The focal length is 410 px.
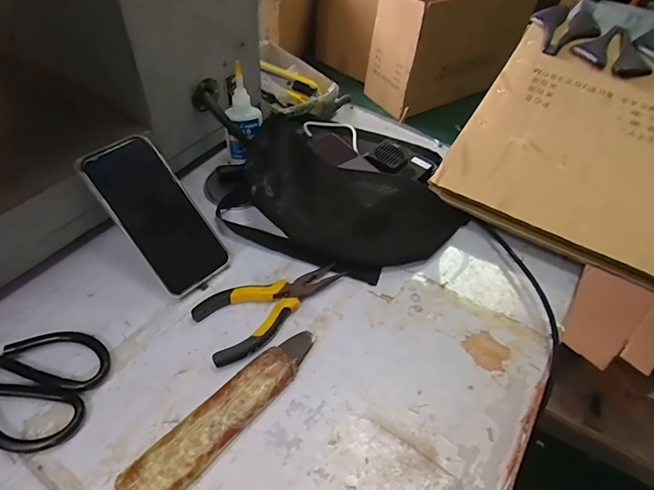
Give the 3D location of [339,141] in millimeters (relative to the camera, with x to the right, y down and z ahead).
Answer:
(15, -134, 532)

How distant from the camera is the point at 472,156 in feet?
1.83

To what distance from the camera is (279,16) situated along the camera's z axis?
80.35 inches

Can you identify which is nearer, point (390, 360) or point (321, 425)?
point (321, 425)

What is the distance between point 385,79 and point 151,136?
1.95m

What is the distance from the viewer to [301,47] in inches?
92.12

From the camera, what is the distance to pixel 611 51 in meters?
0.87

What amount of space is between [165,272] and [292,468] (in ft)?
0.72

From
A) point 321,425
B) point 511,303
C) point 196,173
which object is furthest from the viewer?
point 196,173

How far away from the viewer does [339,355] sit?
1.290ft

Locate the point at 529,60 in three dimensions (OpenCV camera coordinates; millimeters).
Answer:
(383, -350, 794)

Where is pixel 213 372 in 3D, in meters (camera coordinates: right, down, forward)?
(-0.103, 0.115, 0.369)

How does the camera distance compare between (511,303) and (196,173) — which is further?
(196,173)

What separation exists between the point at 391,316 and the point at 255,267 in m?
0.15

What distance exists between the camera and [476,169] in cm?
54.8

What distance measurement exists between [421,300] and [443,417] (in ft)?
0.40

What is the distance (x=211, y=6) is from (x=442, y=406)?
465 millimetres

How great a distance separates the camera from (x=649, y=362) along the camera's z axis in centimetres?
87.6

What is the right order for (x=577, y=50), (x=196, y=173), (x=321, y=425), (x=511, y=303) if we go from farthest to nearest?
(x=577, y=50), (x=196, y=173), (x=511, y=303), (x=321, y=425)

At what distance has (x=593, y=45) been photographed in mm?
851

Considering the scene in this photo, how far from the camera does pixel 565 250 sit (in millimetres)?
474

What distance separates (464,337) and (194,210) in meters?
0.31

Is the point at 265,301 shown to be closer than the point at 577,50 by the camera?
Yes
